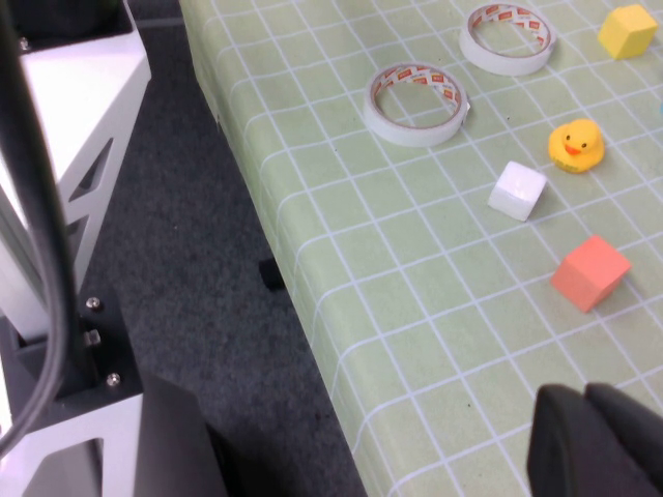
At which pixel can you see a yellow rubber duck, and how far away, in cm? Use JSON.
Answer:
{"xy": [577, 144], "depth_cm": 52.9}

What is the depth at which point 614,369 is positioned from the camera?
0.46 m

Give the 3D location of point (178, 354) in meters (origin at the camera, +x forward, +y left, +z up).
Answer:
(1.173, 0.270, -0.185)

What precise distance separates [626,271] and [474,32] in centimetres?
30.7

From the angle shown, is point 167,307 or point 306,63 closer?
point 306,63

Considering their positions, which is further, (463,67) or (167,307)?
(167,307)

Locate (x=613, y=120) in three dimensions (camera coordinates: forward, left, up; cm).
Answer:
(58.7, -27.0, 12.6)

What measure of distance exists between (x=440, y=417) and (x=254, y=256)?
35.18 inches

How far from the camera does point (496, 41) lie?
25.26 inches

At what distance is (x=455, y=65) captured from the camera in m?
0.62

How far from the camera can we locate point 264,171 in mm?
560

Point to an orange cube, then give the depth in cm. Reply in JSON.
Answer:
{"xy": [591, 270], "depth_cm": 45.9}

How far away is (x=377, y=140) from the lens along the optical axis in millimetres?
567

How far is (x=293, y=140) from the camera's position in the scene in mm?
565

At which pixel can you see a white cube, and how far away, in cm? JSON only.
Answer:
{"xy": [518, 189], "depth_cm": 50.7}

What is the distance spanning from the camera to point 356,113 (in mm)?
584

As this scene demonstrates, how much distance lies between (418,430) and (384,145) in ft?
0.84

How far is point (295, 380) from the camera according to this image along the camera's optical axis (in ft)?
3.78

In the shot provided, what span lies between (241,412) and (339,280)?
2.288 feet

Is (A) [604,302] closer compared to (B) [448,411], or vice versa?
(B) [448,411]
